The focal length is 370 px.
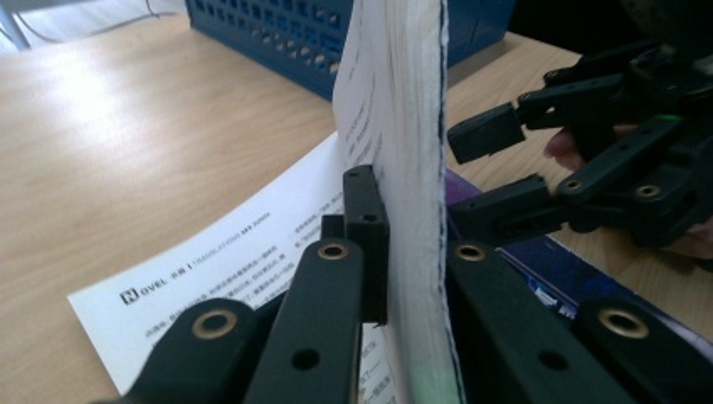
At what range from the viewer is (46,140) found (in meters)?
0.249

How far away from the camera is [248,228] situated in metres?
0.198

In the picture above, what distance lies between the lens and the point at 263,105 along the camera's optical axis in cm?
29.2

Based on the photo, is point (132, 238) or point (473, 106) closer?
point (132, 238)

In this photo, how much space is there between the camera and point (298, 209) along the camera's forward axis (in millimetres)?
206

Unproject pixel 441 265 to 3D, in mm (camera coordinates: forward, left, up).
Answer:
(65, -15, -11)

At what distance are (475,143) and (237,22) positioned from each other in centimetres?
25.7

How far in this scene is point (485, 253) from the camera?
7.7 centimetres

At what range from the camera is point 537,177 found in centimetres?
13.4

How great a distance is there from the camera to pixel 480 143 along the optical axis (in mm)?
204

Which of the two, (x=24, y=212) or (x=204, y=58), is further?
(x=204, y=58)

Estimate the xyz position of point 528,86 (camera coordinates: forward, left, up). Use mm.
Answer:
(333, -160, 105)

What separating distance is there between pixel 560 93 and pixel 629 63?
0.096 feet

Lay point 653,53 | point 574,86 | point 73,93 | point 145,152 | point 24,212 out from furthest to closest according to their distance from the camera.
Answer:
1. point 73,93
2. point 145,152
3. point 24,212
4. point 574,86
5. point 653,53

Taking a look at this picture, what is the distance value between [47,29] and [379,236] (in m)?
2.187

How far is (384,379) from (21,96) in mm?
345

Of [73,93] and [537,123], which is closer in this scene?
[537,123]

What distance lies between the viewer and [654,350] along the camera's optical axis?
5.2cm

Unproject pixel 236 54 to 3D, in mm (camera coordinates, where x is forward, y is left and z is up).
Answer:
(355, 116, 143)

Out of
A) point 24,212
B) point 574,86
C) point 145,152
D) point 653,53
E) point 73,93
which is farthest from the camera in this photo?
point 73,93

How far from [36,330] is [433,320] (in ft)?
0.594

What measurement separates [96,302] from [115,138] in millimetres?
137

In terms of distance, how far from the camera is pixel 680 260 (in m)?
0.198
